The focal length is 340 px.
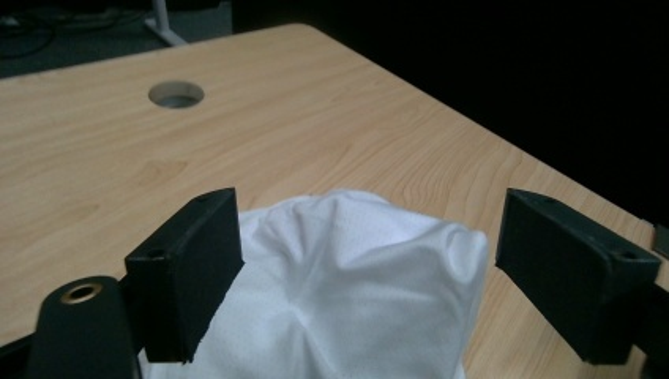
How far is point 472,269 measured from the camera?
4.55 inches

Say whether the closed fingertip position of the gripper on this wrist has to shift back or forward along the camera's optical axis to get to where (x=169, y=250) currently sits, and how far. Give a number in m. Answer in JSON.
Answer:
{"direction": "back", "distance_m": 0.047}

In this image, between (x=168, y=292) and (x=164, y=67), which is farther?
(x=164, y=67)

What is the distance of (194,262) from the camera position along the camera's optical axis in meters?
0.072

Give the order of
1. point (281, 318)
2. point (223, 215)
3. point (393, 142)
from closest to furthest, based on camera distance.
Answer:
1. point (223, 215)
2. point (281, 318)
3. point (393, 142)

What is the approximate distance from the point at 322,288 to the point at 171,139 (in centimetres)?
21.4

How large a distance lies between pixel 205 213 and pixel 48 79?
13.26 inches

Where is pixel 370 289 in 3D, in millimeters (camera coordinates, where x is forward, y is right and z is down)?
(126, 14, 37)

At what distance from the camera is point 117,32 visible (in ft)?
5.086

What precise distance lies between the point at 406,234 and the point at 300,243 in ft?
0.152

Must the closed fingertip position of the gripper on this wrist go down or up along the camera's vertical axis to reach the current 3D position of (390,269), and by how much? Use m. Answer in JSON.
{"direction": "down", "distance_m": 0.022}

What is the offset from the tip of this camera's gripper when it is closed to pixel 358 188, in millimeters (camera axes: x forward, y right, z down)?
(175, 11, -7)

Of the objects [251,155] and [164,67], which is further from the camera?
[164,67]

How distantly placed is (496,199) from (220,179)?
9.60 inches

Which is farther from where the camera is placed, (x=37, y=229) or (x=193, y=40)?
(x=193, y=40)

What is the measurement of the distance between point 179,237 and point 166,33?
5.924 ft

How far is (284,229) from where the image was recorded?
0.157 meters

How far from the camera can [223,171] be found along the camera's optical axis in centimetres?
27.0

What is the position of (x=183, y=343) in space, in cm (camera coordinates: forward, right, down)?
(6.8, -3.0, 3.1)

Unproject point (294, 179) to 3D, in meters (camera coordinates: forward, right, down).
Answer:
(0.281, -0.032, -0.008)

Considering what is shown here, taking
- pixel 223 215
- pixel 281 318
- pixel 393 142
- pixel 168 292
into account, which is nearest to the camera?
pixel 168 292

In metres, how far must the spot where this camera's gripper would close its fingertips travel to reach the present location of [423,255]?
0.027

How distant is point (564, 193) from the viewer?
344 millimetres

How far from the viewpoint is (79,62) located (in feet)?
4.386

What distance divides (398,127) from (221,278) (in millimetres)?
310

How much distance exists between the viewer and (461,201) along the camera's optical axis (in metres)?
0.302

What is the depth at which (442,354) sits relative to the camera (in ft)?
0.379
